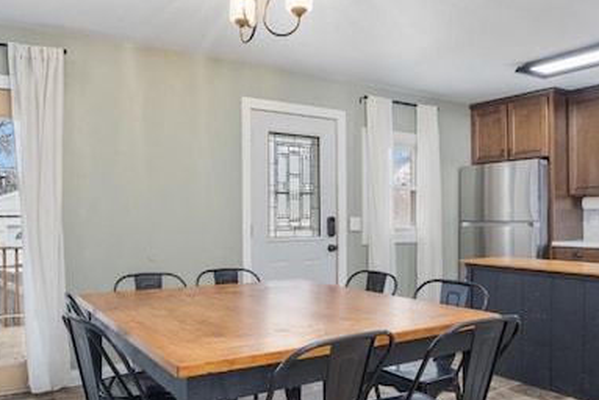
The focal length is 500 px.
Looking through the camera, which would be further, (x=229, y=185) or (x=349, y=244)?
(x=349, y=244)

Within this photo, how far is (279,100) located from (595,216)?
11.7 feet

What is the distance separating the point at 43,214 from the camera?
3.16 m

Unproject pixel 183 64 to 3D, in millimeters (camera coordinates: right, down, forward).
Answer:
(-921, -1058, 3961)

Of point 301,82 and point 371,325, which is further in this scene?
point 301,82

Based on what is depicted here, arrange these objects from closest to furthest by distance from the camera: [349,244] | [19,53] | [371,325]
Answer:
[371,325] < [19,53] < [349,244]

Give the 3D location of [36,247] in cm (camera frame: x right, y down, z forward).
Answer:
(-174, 31, 313)

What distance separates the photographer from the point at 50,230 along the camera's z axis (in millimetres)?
3177

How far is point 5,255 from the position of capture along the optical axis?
3223 mm

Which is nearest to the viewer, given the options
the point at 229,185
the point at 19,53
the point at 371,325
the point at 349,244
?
the point at 371,325

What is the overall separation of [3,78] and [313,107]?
101 inches

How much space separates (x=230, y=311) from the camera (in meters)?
2.06

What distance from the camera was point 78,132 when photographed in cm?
344

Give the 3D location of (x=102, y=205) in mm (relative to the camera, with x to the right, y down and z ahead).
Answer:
(-1435, 38, 3508)

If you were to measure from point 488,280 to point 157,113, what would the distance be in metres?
2.80

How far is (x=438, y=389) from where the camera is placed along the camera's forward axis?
88.1 inches

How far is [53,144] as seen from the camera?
128 inches

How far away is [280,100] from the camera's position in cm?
449

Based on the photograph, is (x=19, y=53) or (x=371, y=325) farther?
(x=19, y=53)

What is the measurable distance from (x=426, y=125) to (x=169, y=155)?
9.53 ft

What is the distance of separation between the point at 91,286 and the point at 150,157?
107cm

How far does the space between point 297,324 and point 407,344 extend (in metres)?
0.38

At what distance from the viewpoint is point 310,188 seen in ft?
15.4
